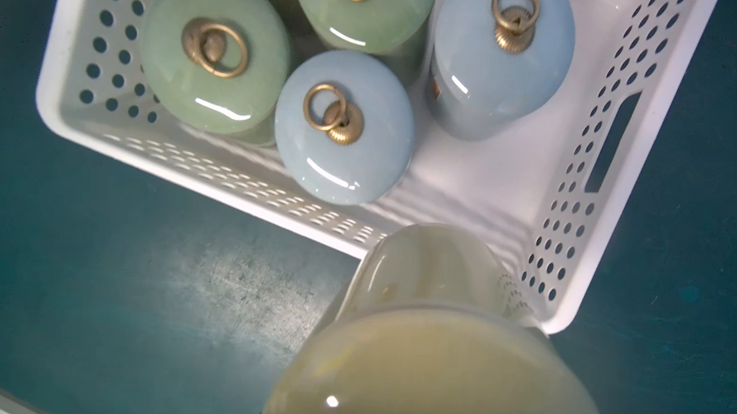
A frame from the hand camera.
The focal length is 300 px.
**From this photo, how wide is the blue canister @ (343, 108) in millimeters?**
Roughly 79mm.

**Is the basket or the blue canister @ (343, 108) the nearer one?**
The blue canister.

